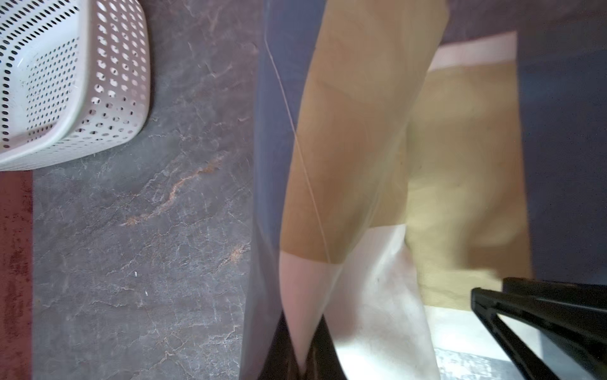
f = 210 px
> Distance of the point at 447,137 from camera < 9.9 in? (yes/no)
Yes
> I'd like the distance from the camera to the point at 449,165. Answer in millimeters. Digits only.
178
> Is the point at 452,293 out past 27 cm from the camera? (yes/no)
No
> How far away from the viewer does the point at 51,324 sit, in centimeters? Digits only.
33.0
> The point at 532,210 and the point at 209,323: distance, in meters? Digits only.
0.321
